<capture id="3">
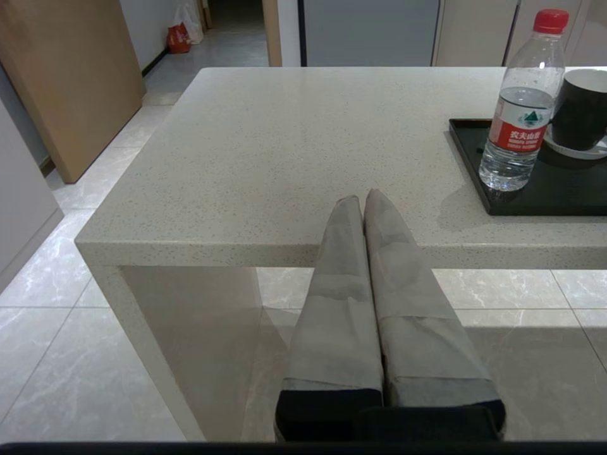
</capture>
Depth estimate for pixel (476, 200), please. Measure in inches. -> In camera coordinates, pixel (476, 200) has a depth of 20.8 in.
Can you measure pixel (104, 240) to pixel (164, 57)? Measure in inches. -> The direct distance between pixel (104, 240) and pixel (164, 57) works out to 157.8 in.
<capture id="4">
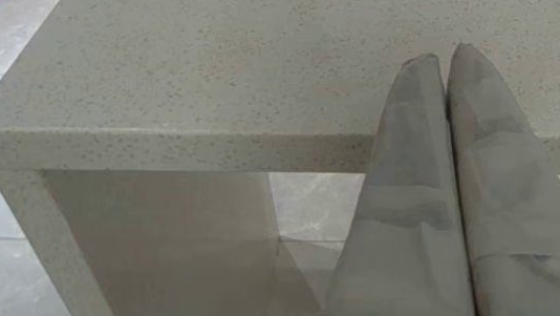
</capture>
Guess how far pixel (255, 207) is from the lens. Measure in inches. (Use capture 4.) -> Pixel (255, 207) has a depth from the camera of 49.1 in.
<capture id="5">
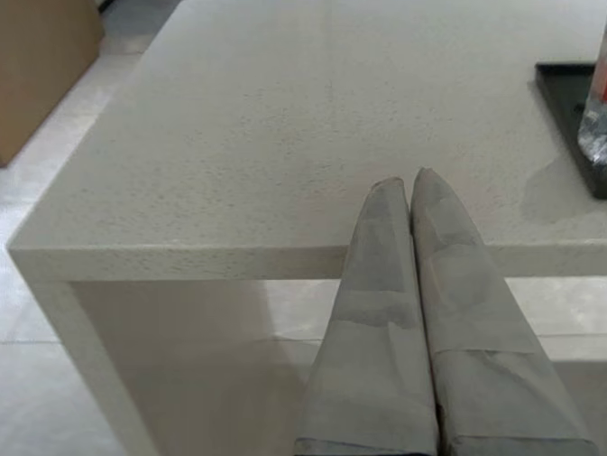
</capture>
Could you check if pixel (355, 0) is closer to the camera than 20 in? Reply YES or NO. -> NO
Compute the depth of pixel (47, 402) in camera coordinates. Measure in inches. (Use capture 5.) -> Looking through the camera, pixel (47, 402) is about 57.0 in away.
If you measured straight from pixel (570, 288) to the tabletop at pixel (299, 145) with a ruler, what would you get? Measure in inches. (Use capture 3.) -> The vector from pixel (570, 288) to the tabletop at pixel (299, 145) has a length of 52.8 in.
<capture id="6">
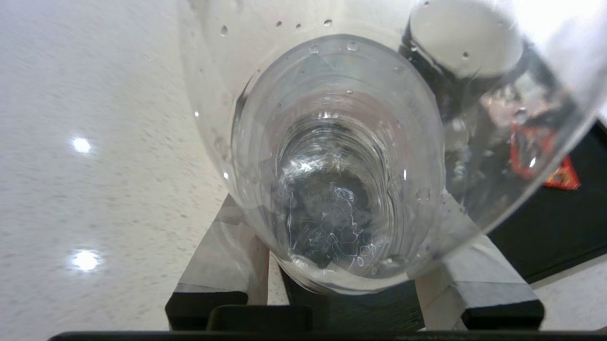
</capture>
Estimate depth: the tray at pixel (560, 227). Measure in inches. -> The camera is separated from the tray at pixel (560, 227) by 11.3 in.
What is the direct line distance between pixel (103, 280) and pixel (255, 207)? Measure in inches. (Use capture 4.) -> The straight-line distance between pixel (103, 280) and pixel (255, 207) is 24.2 in.
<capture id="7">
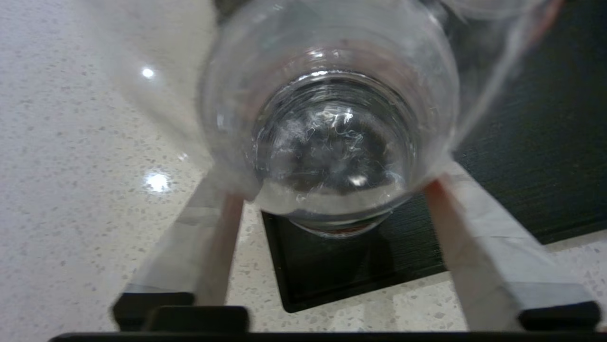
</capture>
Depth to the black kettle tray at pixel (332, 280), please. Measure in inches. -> Relative to the camera, the black kettle tray at pixel (332, 280) sits at a depth of 7.4 in.
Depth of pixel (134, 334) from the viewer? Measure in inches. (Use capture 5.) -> From the lens, pixel (134, 334) is about 25.8 in away.
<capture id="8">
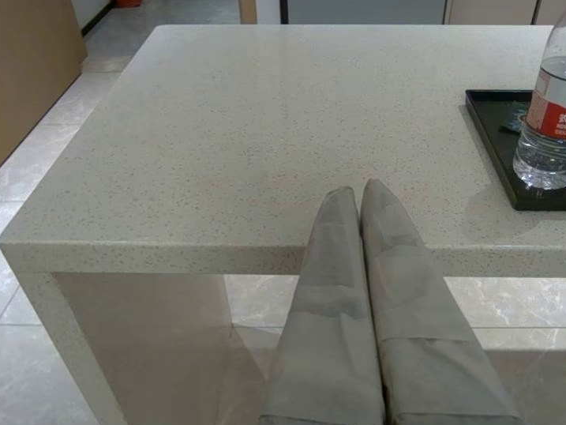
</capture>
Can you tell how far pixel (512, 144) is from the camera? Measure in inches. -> Pixel (512, 144) has a depth from the camera of 23.6 in.
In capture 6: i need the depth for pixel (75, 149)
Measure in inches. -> The distance from the camera to pixel (75, 149) is 12.3 in.
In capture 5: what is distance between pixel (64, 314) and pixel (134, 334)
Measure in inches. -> The actual distance between pixel (64, 314) and pixel (134, 334) is close to 4.4 in.
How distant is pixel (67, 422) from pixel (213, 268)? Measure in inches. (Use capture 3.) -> The segment joining pixel (213, 268) and pixel (67, 422) has a length of 30.4 in.
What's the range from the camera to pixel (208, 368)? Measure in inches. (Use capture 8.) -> The photo places pixel (208, 368) at a depth of 46.2 in.
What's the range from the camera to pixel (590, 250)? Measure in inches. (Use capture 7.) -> The photo places pixel (590, 250) at a depth of 6.9 in.
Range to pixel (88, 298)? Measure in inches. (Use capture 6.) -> The range from the camera to pixel (88, 298) is 9.8 in.
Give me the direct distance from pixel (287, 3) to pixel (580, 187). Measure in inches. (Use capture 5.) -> Between pixel (287, 3) and pixel (580, 187), the distance is 22.8 in.
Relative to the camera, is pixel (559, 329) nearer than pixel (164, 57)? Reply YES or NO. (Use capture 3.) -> YES
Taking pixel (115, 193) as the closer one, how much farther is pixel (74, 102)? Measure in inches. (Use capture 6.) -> The distance from the camera to pixel (74, 102) exceeds that to pixel (115, 193) by 1.9 in.
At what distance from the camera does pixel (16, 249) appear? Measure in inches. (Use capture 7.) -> The distance from the camera to pixel (16, 249) is 9.1 in.
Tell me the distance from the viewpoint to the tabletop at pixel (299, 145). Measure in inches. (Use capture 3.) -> From the lens, the tabletop at pixel (299, 145) is about 25.9 in away.
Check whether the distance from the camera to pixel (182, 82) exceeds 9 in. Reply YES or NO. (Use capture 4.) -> YES
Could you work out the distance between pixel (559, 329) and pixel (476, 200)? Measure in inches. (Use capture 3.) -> As the crow flies, pixel (559, 329) to pixel (476, 200) is 44.0 in.
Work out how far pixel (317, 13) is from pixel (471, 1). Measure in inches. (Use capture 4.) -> The direct distance between pixel (317, 13) and pixel (471, 1) works out to 5.4 in.
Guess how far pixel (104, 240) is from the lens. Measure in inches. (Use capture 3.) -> The camera sees pixel (104, 240) at a depth of 19.3 in.
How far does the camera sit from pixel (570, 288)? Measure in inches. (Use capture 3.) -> The depth of pixel (570, 288) is 58.2 in.
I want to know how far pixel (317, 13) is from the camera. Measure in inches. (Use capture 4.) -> Pixel (317, 13) has a depth from the camera of 23.2 in.
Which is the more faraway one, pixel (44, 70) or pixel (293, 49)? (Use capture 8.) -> Of pixel (44, 70) and pixel (293, 49), the one sitting further away is pixel (44, 70).
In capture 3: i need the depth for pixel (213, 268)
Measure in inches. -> Measured from the camera, pixel (213, 268) is 35.3 in away.
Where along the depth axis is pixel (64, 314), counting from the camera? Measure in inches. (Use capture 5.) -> The depth of pixel (64, 314) is 21.9 in.
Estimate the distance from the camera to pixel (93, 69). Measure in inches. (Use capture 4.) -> The distance between the lens and pixel (93, 69) is 21.7 in.
